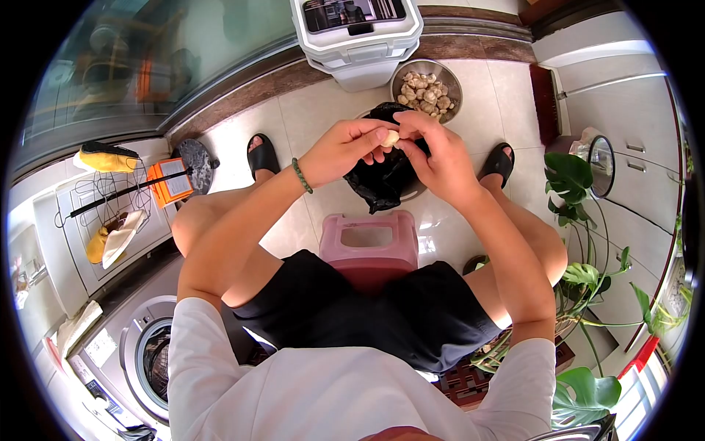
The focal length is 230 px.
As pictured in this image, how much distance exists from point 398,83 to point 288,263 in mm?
661

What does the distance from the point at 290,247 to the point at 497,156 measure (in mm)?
878

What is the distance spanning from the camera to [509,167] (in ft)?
2.172

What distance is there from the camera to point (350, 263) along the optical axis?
56.1cm

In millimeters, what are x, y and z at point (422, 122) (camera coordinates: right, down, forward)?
(66, -105, 199)

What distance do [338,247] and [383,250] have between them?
0.125m

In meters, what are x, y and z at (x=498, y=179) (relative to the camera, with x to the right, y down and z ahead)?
(0.487, -0.168, 0.643)

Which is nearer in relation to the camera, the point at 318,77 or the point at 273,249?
the point at 318,77

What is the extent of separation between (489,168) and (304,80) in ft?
2.374

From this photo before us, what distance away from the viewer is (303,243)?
0.886 metres

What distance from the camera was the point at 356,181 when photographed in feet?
1.666

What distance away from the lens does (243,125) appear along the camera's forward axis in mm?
727

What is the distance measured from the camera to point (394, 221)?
2.417ft

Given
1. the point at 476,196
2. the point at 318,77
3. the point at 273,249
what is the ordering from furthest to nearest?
the point at 273,249 → the point at 318,77 → the point at 476,196

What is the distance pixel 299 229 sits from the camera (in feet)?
2.841

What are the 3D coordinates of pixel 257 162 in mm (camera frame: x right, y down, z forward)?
(-341, -232, 711)

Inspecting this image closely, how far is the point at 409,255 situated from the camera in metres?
0.591

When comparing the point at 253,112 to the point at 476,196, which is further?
the point at 253,112

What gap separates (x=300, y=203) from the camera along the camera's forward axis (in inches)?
32.61

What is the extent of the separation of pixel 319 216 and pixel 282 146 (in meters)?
0.297

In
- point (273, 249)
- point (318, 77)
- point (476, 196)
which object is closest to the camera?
point (476, 196)

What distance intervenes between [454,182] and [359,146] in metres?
0.121
